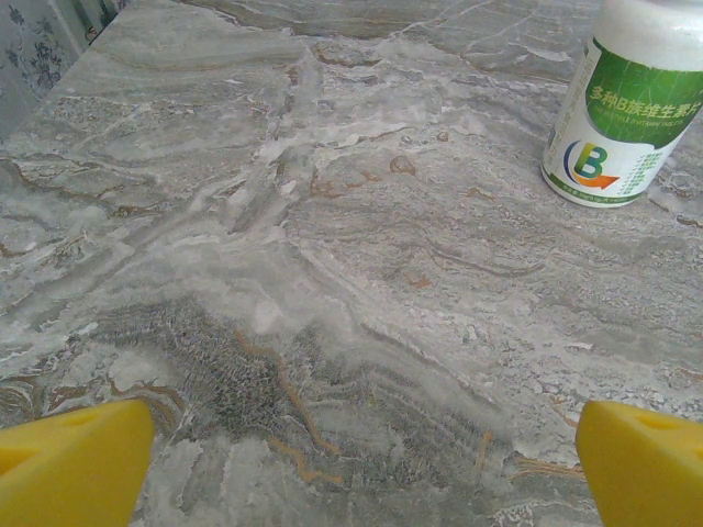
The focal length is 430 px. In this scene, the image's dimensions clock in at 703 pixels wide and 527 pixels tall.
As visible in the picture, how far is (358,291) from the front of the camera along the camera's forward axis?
183 mm

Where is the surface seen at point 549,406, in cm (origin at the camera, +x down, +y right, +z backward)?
(5.0, 6.8, -15.2)

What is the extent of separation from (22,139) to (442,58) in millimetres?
270

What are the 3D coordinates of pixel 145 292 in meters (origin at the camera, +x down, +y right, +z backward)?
(0.012, -0.092, -0.186)

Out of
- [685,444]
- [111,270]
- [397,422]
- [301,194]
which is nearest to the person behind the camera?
[685,444]

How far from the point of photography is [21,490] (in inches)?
2.39

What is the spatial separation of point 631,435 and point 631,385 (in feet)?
0.314

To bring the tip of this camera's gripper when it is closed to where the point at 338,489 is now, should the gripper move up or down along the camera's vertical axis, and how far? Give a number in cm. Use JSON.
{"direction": "down", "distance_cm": 3.7}

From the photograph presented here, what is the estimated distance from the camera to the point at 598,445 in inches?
3.37

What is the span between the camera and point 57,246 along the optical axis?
20.3 centimetres

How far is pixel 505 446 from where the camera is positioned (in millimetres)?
144

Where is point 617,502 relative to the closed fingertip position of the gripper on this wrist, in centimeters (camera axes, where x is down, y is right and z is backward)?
(1.0, 4.8, 1.3)

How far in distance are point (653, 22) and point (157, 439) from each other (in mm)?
222

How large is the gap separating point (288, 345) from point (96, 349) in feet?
0.252

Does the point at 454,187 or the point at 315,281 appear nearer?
the point at 315,281

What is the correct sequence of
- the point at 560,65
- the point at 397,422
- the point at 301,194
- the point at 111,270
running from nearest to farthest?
the point at 397,422, the point at 111,270, the point at 301,194, the point at 560,65

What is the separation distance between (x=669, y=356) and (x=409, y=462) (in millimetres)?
107

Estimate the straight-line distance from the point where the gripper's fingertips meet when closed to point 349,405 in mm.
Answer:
63

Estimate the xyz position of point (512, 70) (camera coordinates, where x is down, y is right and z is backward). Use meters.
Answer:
(-0.128, 0.103, -0.284)

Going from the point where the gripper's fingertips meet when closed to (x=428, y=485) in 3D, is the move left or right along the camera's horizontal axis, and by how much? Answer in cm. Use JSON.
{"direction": "right", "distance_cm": 2.2}

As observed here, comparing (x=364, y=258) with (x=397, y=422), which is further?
(x=364, y=258)

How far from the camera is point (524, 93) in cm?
26.8

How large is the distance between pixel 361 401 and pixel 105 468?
9.1 cm

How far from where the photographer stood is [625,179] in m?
0.189

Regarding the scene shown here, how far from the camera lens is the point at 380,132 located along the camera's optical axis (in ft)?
0.813

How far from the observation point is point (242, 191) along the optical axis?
0.728 feet
